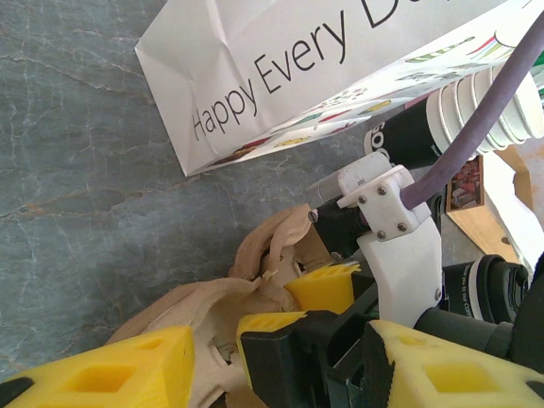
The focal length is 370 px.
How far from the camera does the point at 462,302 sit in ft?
1.245

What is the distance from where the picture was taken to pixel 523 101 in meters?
0.348

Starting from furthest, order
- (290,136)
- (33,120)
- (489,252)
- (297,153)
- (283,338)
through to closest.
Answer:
(489,252), (297,153), (290,136), (33,120), (283,338)

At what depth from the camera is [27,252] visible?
220 millimetres

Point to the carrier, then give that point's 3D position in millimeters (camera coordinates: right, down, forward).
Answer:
[193, 307], at (-42, 55, 198)

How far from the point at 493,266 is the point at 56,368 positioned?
413 millimetres

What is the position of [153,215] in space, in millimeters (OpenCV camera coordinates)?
(-88, 9, 275)

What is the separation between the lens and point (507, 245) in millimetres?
603

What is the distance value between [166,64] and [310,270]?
0.639 ft

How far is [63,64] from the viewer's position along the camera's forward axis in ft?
0.843

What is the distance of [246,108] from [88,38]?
0.146 m

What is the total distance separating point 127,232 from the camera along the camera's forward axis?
261mm

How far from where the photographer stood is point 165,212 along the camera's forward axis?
0.282 m

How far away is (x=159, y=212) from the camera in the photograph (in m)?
0.279

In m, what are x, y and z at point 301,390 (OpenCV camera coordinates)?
(0.014, 0.086, 0.171)

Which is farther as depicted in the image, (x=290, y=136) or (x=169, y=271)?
(x=290, y=136)

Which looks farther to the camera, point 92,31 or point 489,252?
point 489,252
